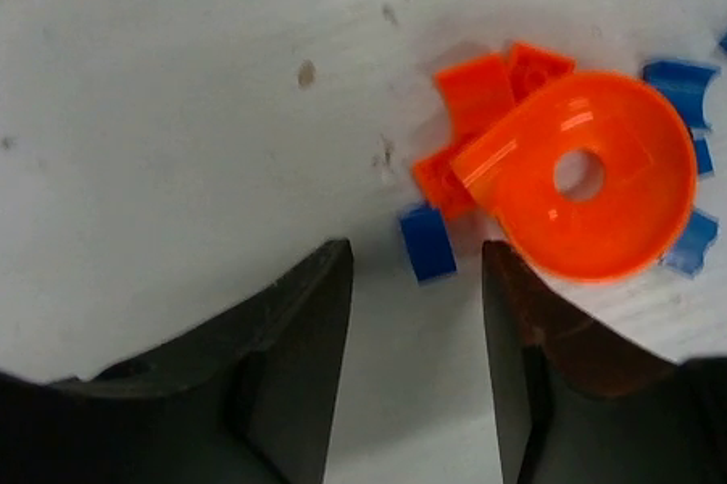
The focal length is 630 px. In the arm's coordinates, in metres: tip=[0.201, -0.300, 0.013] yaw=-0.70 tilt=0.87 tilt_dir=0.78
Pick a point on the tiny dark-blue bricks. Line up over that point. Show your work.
Tiny dark-blue bricks: at (431, 246)
Spot straight below the gripper: (424, 253)
Gap right in the image ≈ 0.000 m
Gap up in the image ≈ 0.003 m
Image right, in the arm's axes = (cos(yaw), sin(yaw)) = (cos(-0.70), sin(-0.70)) = (0.765, -0.644)
Image up, in the arm's axes = (-sin(yaw), cos(yaw)) = (0.644, 0.765)
Move = gap right × image right + gap up × image up = 0.000 × (0.765, -0.644) + 0.003 × (0.644, 0.765) = (0.002, 0.002) m
Target = tip + move = (0.201, -0.300) + (0.002, 0.002) = (0.203, -0.298) m
Length of the move = √(0.002² + 0.002²) = 0.003 m
Lined up before the move (within 0.02 m)? 0.003 < 0.02, so yes
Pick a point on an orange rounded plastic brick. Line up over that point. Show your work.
Orange rounded plastic brick: at (626, 205)
Spot straight below the gripper: (424, 253)
Gap right in the image ≈ 0.047 m
Gap up in the image ≈ 0.011 m
Image right, in the arm's axes = (cos(yaw), sin(yaw)) = (cos(-0.70), sin(-0.70)) = (0.765, -0.644)
Image up, in the arm's axes = (-sin(yaw), cos(yaw)) = (0.644, 0.765)
Move = gap right × image right + gap up × image up = 0.047 × (0.765, -0.644) + 0.011 × (0.644, 0.765) = (0.043, -0.022) m
Target = tip + move = (0.201, -0.300) + (0.043, -0.022) = (0.244, -0.322) m
Length of the move = √(0.043² + (-0.022)²) = 0.048 m
Lined up before the move (within 0.02 m)? 0.048 ≥ 0.02, so no
